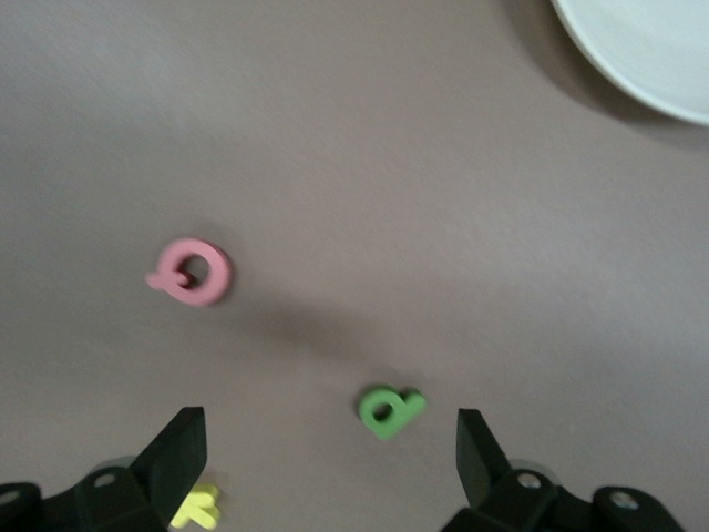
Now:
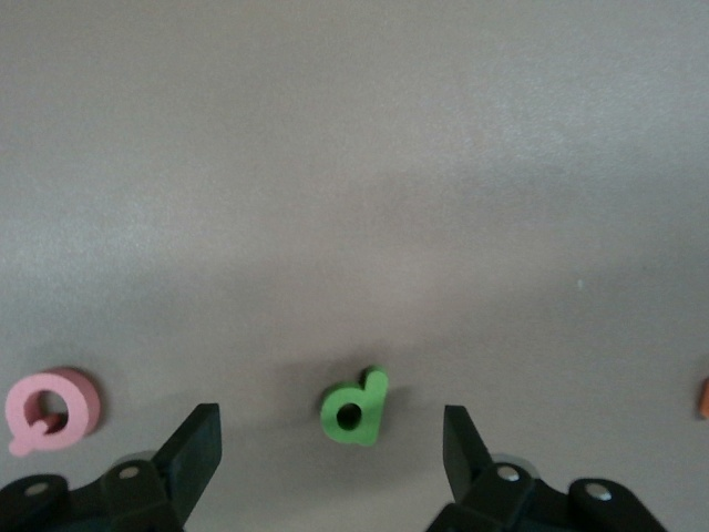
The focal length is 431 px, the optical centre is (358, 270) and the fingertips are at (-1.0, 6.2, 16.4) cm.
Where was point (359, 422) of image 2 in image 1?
[390, 419]
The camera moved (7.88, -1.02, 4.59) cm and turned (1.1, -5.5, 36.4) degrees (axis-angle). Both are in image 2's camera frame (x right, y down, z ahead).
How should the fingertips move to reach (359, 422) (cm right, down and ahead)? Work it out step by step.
Same point in image 1: (390, 419)
Lens distortion: small
Without the rotation = (390, 419) rotated by (-1.1, 5.5, -36.4) degrees = (517, 369)
Disparity in x = 517 − 359 = 158 px
Pixels from centre = 517 − 358 = 159 px
Depth = (focal length × move right − pixels from centre × move ahead) / disparity = (431 × 7.88 − 159 × 4.59) / 158 = (3396.28 − 729.81) / 158 = 2666.47 / 158 = 16.9 cm
Right of the camera = (x − centre x) × depth / focal length = (359 − 358) × 16.9 / 431 = 0.0 cm
Down from the camera = (y − centre y) × depth / focal length = (422 − 270) × 16.9 / 431 = 6.0 cm
From the fingertips = (right, down, depth) − fingertips = (0.0, 6.0, 16.9) − (-1.0, 6.2, 16.4) = (1.0, -0.2, 0.5) cm
Between the fingers? yes
